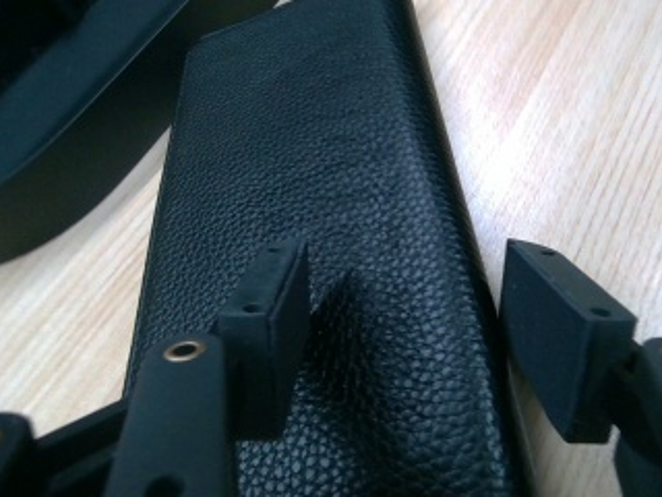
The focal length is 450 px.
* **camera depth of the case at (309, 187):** 12.1 cm
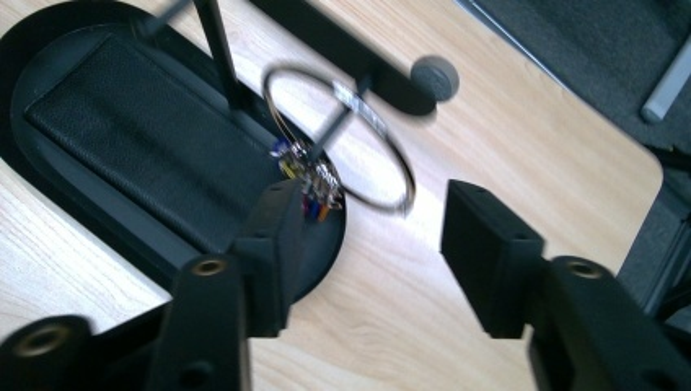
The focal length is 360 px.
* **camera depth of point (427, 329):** 29.8 cm
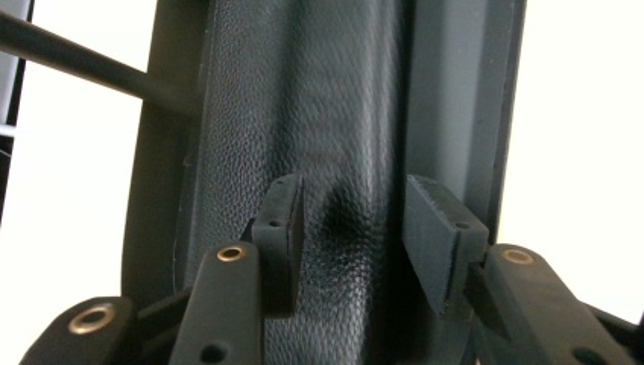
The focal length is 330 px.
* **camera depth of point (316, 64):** 12.0 cm
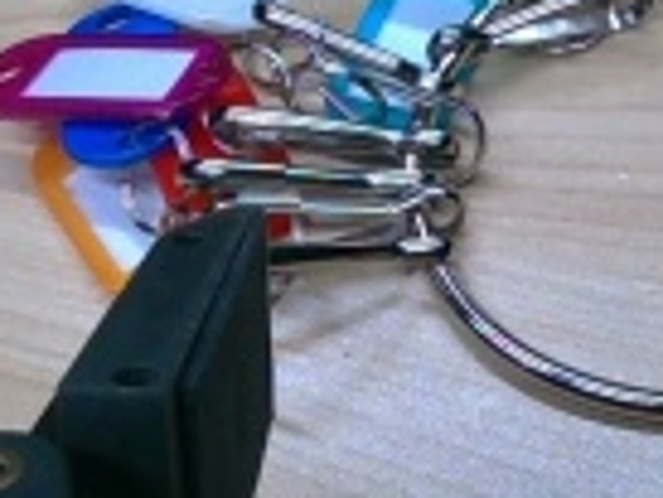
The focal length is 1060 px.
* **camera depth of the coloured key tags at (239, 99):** 16.8 cm
